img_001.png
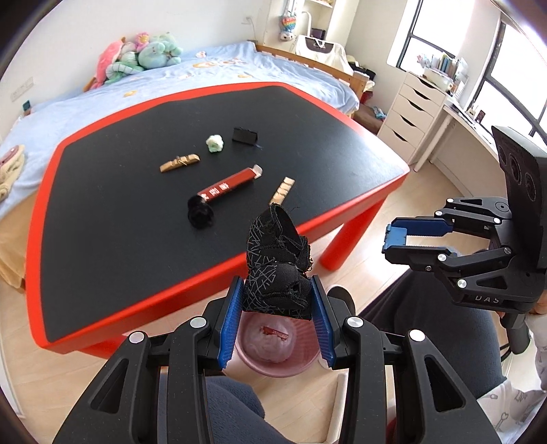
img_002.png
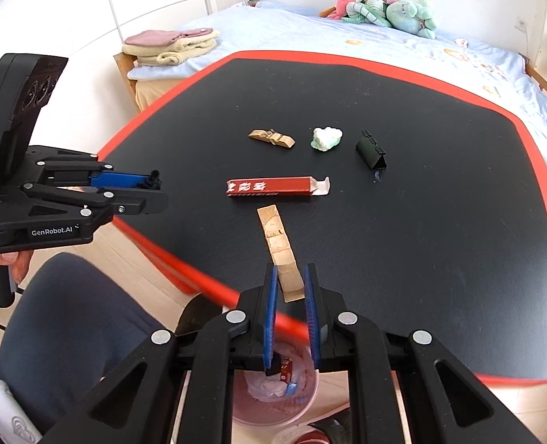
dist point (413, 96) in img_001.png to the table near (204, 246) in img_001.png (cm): 161.6
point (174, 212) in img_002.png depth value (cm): 23.3
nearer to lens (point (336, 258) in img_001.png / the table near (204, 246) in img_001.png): table near (204, 246) in img_001.png
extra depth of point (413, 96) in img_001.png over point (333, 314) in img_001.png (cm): 92.0
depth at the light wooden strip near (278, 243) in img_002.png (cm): 13.6
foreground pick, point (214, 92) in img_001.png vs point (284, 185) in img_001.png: point (284, 185) in img_001.png
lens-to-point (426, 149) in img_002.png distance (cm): 24.0
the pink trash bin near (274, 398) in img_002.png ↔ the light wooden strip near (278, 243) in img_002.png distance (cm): 52.5
